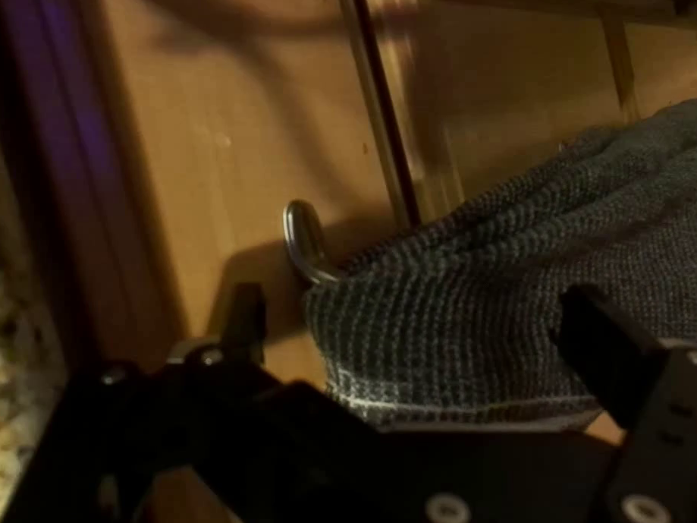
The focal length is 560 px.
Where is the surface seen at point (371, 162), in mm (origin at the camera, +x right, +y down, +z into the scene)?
(9, -42, 235)

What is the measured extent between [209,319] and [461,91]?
0.20 meters

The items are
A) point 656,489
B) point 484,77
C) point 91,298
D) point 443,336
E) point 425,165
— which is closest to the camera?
point 656,489

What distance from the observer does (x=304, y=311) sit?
182 mm

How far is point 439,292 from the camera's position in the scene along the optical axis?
177mm

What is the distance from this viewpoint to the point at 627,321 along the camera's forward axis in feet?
0.45

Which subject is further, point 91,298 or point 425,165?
point 425,165

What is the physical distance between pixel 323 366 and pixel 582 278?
0.10 metres

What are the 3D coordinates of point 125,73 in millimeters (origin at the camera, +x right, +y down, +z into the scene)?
(-65, -55, 157)

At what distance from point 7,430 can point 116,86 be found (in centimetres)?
9.8

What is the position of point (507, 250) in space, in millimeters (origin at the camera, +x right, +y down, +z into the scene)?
(52, -4, 189)

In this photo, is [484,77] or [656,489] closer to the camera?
[656,489]

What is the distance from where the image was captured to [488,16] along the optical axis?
326 millimetres

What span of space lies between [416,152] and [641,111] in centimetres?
34.4

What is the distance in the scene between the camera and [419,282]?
0.17 metres

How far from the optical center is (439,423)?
6.60 inches

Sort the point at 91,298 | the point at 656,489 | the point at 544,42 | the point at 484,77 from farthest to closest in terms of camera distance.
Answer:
the point at 544,42, the point at 484,77, the point at 91,298, the point at 656,489

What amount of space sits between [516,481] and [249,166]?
0.436 feet

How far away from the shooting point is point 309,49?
214 mm

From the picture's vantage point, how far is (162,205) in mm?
161

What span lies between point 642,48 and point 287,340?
50.6cm

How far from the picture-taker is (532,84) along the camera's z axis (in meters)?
0.36
